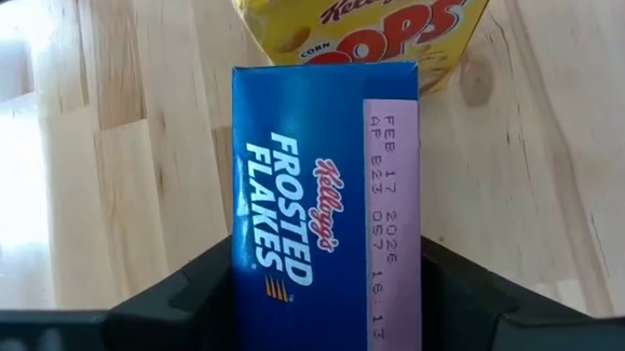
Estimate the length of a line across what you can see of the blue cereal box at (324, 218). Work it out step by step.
Real size ≈ 3.9 cm
Endpoints: (234, 219), (417, 217)
Apparent size = √((417 − 234)² + (219 − 217)²) = 183 px
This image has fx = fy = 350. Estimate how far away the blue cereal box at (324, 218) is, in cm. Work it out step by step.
Depth = focal length × real size ÷ apparent size = 350 × 3.9 ÷ 183 = 7.5 cm
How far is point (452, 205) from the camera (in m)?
0.184
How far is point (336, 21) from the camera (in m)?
0.099
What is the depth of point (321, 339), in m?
0.074
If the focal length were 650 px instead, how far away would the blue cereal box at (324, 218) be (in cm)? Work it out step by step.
Depth = focal length × real size ÷ apparent size = 650 × 3.9 ÷ 183 = 13.9 cm
